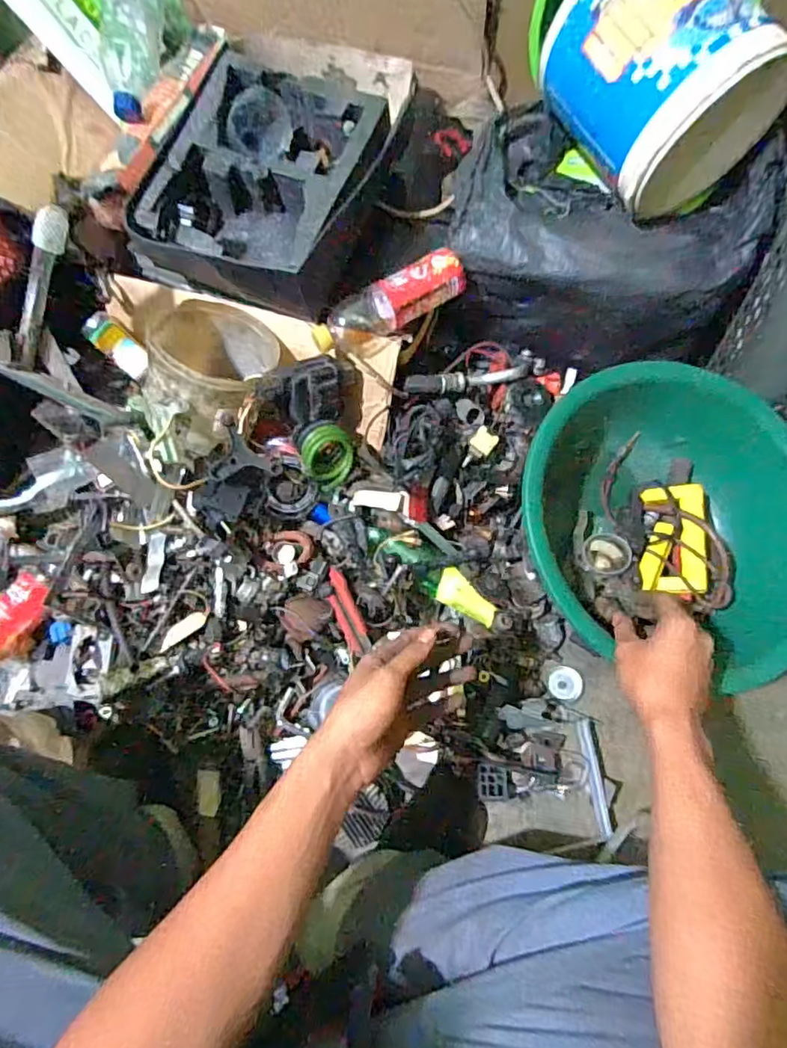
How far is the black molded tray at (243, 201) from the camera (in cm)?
67.2
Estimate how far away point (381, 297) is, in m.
0.65
